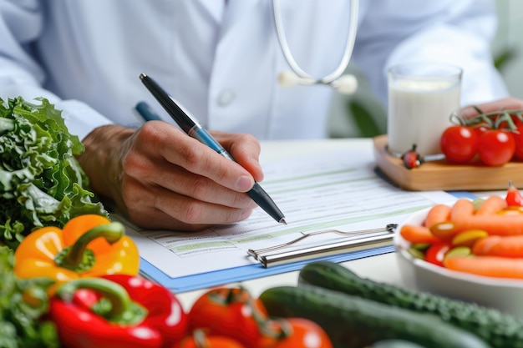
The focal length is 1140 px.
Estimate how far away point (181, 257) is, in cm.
72.4
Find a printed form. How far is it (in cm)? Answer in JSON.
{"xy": [302, 209], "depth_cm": 81.6}
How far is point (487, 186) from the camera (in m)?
0.875
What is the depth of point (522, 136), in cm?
88.6
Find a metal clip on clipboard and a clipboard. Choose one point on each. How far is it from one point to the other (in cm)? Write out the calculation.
Metal clip on clipboard: pixel (324, 249), depth ~ 72.0 cm
Clipboard: pixel (245, 272), depth ~ 69.9 cm
Difference across the image ~ 5.2 cm
Depth difference = 72.0 - 69.9 = 2.1 cm
Straight-line distance = sqrt(difference across the image**2 + depth difference**2) = sqrt(5.2**2 + 2.1**2) = 5.6 cm
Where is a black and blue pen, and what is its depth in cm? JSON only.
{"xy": [203, 138], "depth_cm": 79.8}
